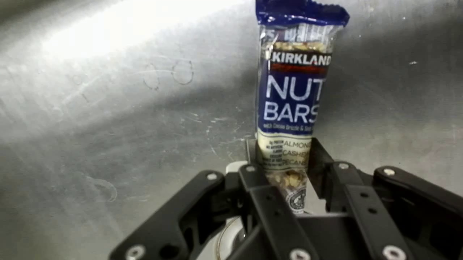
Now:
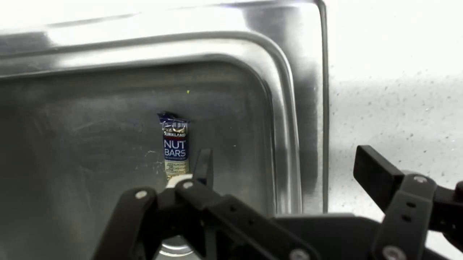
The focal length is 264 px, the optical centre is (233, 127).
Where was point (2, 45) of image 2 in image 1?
out of view
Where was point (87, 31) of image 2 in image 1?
out of view
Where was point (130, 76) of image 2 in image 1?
out of view
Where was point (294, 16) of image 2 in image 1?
out of view
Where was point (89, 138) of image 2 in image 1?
[89, 118]
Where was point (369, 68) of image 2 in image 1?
out of view
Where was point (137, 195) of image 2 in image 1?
on the gripper
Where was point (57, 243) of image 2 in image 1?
out of view
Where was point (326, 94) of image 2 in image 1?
out of view
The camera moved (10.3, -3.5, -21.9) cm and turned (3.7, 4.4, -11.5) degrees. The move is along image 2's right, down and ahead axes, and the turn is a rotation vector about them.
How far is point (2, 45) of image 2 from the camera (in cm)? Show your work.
Match in image 1: out of view, so can't triangulate
Depth ~ 24.8 cm
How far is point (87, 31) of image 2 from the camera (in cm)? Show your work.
Match in image 1: out of view, so can't triangulate
Depth ~ 23.8 cm
